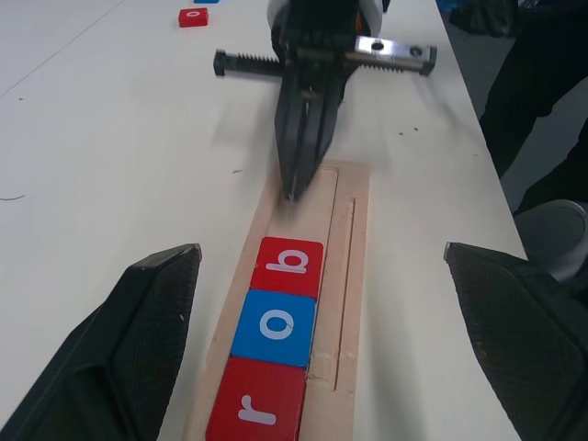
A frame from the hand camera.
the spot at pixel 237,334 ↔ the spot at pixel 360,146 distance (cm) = 15.7
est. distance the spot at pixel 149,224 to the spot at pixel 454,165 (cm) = 19.6
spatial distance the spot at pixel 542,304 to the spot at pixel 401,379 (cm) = 9.9
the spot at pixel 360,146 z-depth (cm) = 25.1
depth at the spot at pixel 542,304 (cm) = 6.6
